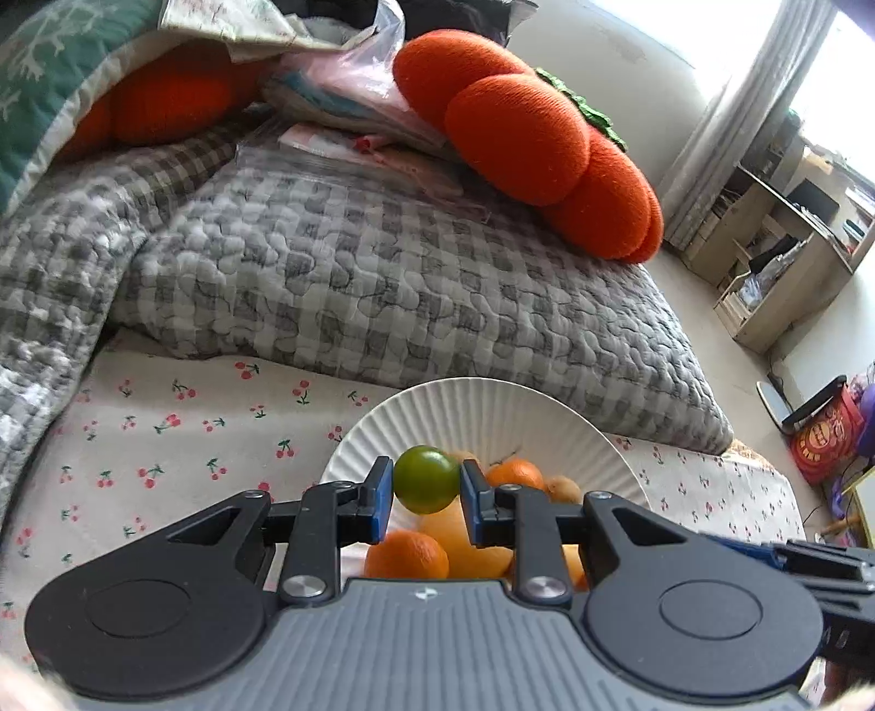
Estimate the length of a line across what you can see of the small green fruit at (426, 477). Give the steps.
True size ≈ 2.6 cm
Endpoints: (426, 446), (426, 514)
Size in the image = 514 − 446 = 68 px
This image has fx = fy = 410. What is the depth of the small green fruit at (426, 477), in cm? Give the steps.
Distance from the camera = focal length × true size ÷ size in the image = 410 × 2.6 ÷ 68 = 15.7 cm
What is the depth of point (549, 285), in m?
0.32
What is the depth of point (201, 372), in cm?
24.4
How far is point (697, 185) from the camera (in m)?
1.64
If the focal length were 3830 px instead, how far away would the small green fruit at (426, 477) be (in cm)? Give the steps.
Distance from the camera = focal length × true size ÷ size in the image = 3830 × 2.6 ÷ 68 = 146.4 cm
